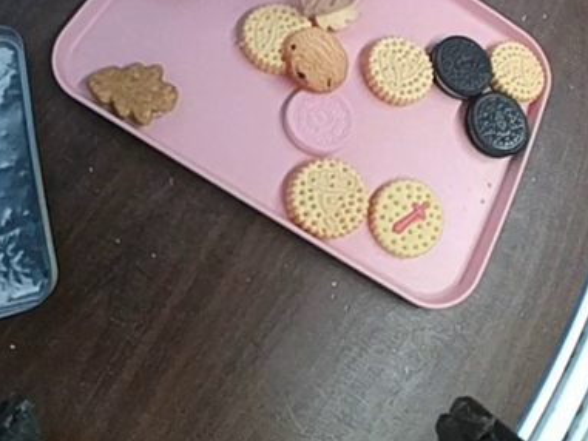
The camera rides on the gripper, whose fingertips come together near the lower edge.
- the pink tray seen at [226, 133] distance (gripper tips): 23.3 cm
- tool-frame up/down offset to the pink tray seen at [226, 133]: down by 2.6 cm
